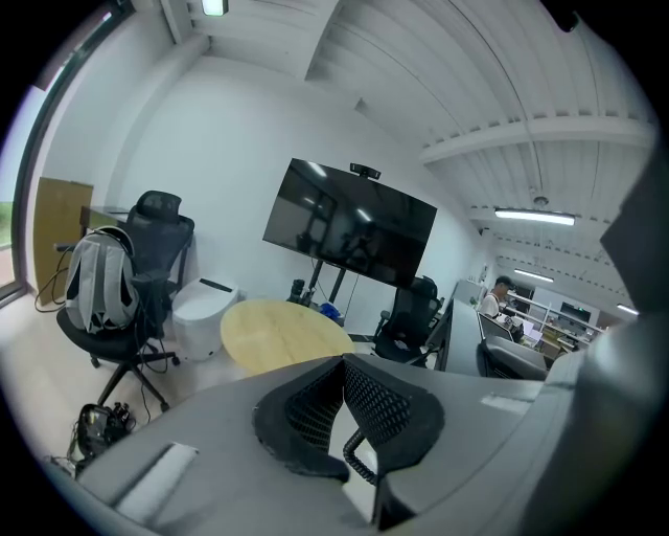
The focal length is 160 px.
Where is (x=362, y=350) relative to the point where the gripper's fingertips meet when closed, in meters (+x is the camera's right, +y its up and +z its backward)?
(0.309, -0.957, -1.697)

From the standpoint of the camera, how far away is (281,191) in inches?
41.75

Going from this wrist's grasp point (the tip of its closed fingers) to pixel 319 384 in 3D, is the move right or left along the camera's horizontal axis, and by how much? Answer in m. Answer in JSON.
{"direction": "left", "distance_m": 0.018}

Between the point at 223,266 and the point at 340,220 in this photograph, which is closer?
the point at 340,220

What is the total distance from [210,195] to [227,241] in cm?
42.2

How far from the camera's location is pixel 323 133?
1.243 metres

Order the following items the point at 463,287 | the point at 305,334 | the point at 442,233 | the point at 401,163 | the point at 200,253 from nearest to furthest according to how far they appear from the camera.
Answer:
the point at 305,334 → the point at 200,253 → the point at 401,163 → the point at 442,233 → the point at 463,287

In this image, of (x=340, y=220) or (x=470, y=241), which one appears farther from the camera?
(x=470, y=241)

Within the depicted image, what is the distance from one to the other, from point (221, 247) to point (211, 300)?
0.517 meters

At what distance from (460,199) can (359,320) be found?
8.705 feet

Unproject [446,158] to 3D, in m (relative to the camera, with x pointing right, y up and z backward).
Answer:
(1.435, 1.434, -1.553)

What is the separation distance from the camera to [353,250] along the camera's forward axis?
1.087 m

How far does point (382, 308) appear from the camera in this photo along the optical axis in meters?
2.004

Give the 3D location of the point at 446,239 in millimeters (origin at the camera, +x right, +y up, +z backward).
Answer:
(1783, 475, -2224)

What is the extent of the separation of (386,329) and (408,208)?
116.0 cm

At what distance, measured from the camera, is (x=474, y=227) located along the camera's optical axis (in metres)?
2.547

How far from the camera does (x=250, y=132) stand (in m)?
1.015

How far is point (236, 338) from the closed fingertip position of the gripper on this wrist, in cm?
49.6

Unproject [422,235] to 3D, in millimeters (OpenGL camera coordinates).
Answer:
(623, 243, -1044)

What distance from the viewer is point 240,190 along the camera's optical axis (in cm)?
112.8

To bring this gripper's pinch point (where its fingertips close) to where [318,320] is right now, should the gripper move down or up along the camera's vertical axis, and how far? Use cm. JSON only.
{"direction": "down", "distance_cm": 21.9}

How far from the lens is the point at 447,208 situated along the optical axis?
2.097 m

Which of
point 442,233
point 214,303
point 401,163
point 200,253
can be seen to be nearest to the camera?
point 214,303

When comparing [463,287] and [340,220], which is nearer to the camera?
[340,220]

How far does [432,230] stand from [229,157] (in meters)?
2.538

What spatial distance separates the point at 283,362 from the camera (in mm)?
429

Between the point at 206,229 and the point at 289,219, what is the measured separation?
760 mm
